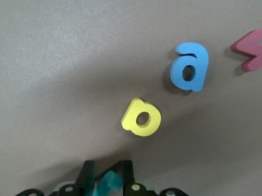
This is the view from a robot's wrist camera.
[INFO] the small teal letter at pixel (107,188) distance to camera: 0.152m
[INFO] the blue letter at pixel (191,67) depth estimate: 0.152m
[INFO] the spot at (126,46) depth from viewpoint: 0.146m
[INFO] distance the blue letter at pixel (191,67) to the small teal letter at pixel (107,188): 0.110m
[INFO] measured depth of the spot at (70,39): 0.141m
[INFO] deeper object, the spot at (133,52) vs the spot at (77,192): the spot at (133,52)
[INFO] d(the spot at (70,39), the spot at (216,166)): 0.151m
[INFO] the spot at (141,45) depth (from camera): 0.147m
